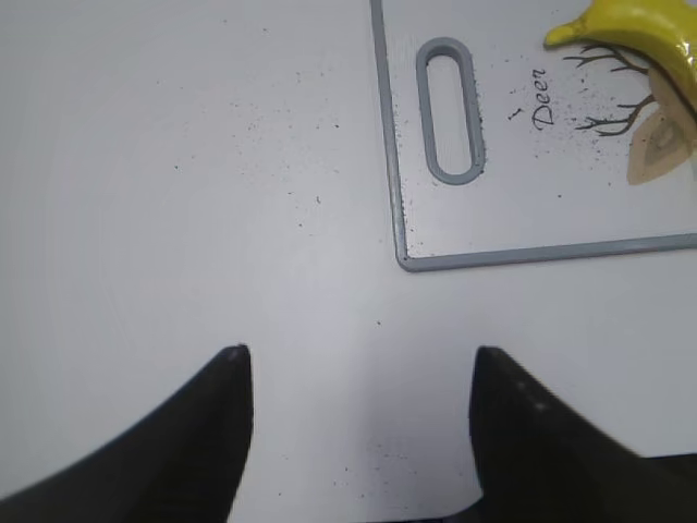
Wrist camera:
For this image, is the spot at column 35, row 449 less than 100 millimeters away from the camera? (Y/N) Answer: N
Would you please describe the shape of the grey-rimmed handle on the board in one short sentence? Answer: It is a long, narrow slot with rounded ends.
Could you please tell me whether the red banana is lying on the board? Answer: Yes, but the banana is yellow.
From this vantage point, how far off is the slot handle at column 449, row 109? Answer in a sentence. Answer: The camera sees the slot handle at column 449, row 109 at a depth of 381 millimeters.
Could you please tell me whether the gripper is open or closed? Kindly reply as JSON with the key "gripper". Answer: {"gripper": "open"}
